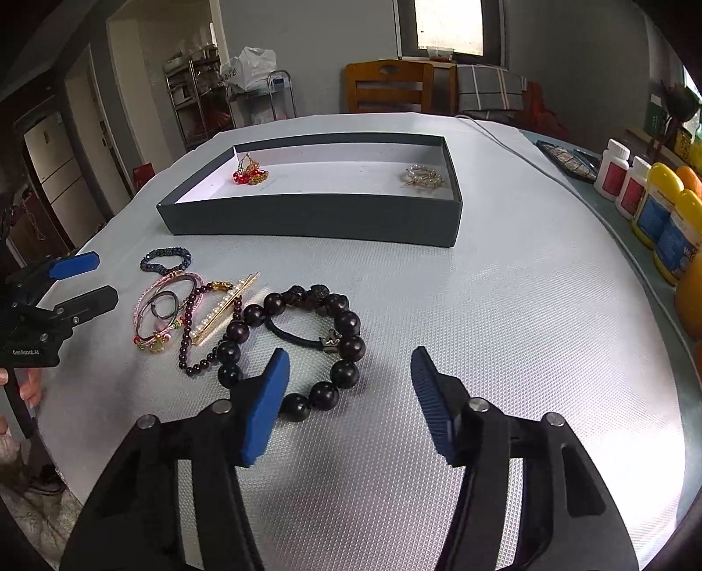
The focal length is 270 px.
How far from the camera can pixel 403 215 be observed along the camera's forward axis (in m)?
0.18

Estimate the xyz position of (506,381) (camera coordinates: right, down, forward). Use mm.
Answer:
(86, 50, 121)

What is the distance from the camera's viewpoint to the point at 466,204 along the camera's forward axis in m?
0.24

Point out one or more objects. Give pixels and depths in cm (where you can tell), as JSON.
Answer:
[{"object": "white textured cover", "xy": [505, 330], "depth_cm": 14.3}, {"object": "blue bead bracelet", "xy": [166, 260]}, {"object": "cable", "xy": [533, 164]}, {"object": "shelf rack", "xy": [193, 97], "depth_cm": 165.0}, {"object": "pearl hair clip", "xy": [222, 308], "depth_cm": 16.7}, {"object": "big black bead bracelet", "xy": [307, 352]}]

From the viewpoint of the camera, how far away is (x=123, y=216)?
345 millimetres

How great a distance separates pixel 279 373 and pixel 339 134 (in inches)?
11.78

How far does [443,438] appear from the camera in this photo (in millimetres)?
70

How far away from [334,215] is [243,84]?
3.900 ft

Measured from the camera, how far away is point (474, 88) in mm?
795

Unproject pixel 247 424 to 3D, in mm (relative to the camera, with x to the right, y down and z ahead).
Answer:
(-29, 39, 67)

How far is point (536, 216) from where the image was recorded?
219 mm

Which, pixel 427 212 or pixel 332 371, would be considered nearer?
pixel 332 371

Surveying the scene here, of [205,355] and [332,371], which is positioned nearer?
[332,371]

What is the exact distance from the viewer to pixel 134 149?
1.52 meters

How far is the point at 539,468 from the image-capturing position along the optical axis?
0.155ft

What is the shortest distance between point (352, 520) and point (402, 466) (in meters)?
0.03

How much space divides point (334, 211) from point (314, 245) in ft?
0.11

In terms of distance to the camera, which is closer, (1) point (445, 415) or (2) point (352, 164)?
(1) point (445, 415)
